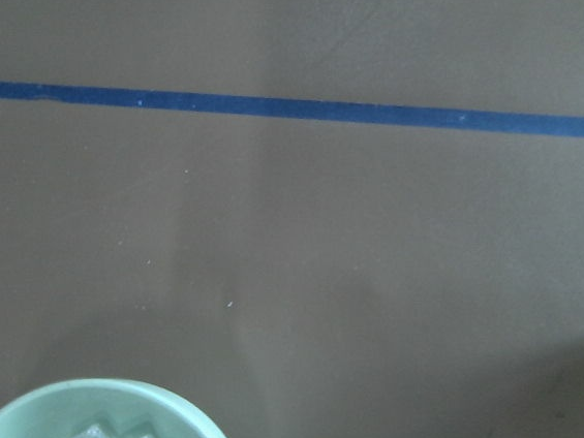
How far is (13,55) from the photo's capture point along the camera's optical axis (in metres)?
0.271

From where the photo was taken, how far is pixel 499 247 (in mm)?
237

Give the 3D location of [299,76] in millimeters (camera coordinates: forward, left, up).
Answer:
(255, -4, 76)

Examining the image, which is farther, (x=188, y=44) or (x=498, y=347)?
(x=188, y=44)

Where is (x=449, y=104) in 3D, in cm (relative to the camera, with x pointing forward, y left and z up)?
(24.7, -8.0, 5.8)

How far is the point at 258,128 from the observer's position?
25.4cm

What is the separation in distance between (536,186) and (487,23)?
8.8 centimetres

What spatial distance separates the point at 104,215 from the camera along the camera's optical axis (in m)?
0.256

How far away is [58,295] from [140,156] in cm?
8.7

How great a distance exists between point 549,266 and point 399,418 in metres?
0.104

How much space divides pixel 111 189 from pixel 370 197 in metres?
0.139

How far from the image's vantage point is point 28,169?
0.863 feet

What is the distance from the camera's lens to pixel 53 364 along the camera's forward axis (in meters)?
0.250

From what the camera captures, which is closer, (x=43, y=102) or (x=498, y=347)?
(x=498, y=347)

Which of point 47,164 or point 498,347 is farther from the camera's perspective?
point 47,164

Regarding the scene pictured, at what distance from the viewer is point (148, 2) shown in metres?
0.267

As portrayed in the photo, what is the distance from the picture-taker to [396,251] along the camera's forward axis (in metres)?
0.241

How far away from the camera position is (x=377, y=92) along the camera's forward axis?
0.822 feet

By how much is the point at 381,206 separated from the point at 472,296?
63 mm

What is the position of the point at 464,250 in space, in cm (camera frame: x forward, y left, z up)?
(23.8, -8.5, -1.6)

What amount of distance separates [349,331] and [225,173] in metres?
0.104
